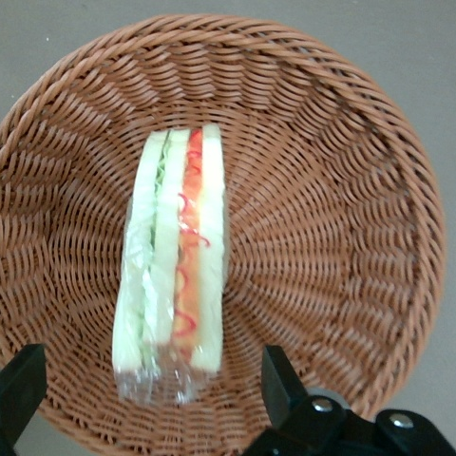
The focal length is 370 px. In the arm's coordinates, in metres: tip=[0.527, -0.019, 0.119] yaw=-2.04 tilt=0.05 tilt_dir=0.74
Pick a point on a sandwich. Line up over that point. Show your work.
Sandwich: at (174, 256)
Spot straight below the gripper: (156, 350)
Error right in the picture: about 0.007 m
Error up in the picture: about 0.039 m
Picture right, in the arm's axes = (cos(yaw), sin(yaw)) = (cos(-2.04), sin(-2.04)) = (-0.452, -0.892)
Picture up, in the arm's axes = (-sin(yaw), cos(yaw)) = (0.892, -0.452)
Move = error right * picture right + error up * picture up = 0.007 * (-0.452, -0.892) + 0.039 * (0.892, -0.452) = (0.032, -0.024) m
Target = tip + move = (0.527, -0.019) + (0.032, -0.024) = (0.559, -0.043) m
Length of the move = sqrt(0.032^2 + (-0.024)^2) = 0.040 m
Lined up before the move (within 0.02 m)? 0.040 >= 0.02, so no
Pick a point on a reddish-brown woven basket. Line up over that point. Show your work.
Reddish-brown woven basket: at (323, 191)
Spot straight below the gripper: (156, 350)
Error right in the picture: about 0.105 m
Error up in the picture: about 0.065 m
Picture right, in the arm's axes = (cos(yaw), sin(yaw)) = (cos(-2.04), sin(-2.04)) = (-0.452, -0.892)
Picture up, in the arm's axes = (-sin(yaw), cos(yaw)) = (0.892, -0.452)
Move = error right * picture right + error up * picture up = 0.105 * (-0.452, -0.892) + 0.065 * (0.892, -0.452) = (0.011, -0.123) m
Target = tip + move = (0.527, -0.019) + (0.011, -0.123) = (0.538, -0.142) m
Length of the move = sqrt(0.011^2 + (-0.123)^2) = 0.123 m
Lined up before the move (within 0.02 m)? 0.123 >= 0.02, so no
